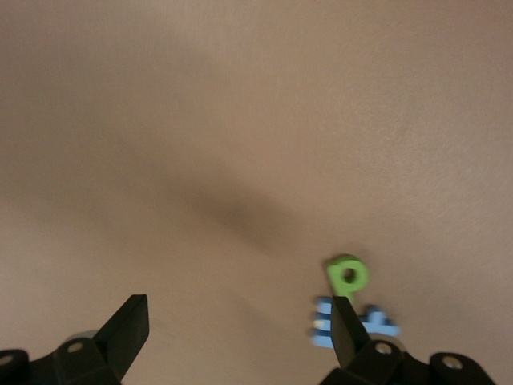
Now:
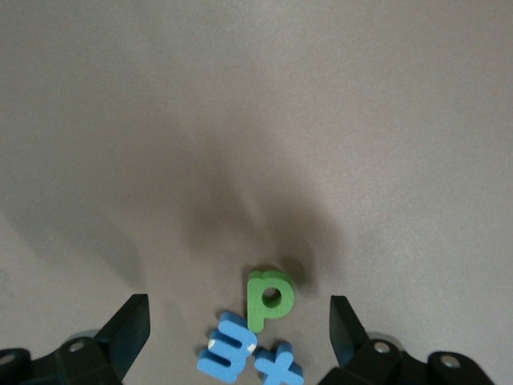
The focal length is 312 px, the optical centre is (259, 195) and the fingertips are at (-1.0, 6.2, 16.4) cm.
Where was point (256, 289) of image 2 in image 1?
[335, 273]
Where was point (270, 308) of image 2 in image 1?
[351, 283]
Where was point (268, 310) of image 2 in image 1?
[349, 285]
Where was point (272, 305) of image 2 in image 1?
[351, 281]
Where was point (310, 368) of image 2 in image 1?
[401, 318]
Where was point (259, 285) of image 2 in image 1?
[336, 269]
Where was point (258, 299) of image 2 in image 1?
[339, 280]
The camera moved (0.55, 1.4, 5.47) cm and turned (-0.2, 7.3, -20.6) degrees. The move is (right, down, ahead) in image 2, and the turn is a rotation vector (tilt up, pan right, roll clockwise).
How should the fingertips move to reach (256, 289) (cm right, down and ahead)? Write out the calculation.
Match in image 1: (335, 273)
Lens distortion: small
Without the rotation = (335, 273) rotated by (0.2, -7.3, 20.6) degrees = (263, 285)
Parallax in x = 263 - 256 = 7 px, too small to triangulate
Depth by eye ≈ 15.9 cm
Right of the camera = (x - centre x) · depth / focal length = (256 - 259) · 15.9 / 312 = -0.2 cm
Down from the camera = (y - centre y) · depth / focal length = (289 - 195) · 15.9 / 312 = 4.8 cm
From the fingertips = (right, down, depth) - fingertips = (-0.2, 4.8, 15.9) - (-1.0, 6.2, 16.4) = (0.8, -1.4, -0.5) cm
Between the fingers? maybe
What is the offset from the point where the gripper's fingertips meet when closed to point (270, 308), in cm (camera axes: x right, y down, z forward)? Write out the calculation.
Match in image 1: (351, 283)
Lens distortion: small
Without the rotation = (351, 283) rotated by (0.2, -7.3, 20.6) degrees = (275, 299)
Parallax in y = 299 - 308 = -9 px, too small to triangulate
Depth by eye ≈ 16.2 cm
Right of the camera = (x - centre x) · depth / focal length = (270 - 259) · 16.2 / 312 = 0.6 cm
Down from the camera = (y - centre y) · depth / focal length = (308 - 195) · 16.2 / 312 = 5.9 cm
From the fingertips = (right, down, depth) - fingertips = (0.6, 5.9, 16.2) - (-1.0, 6.2, 16.4) = (1.6, -0.3, -0.2) cm
Between the fingers? yes
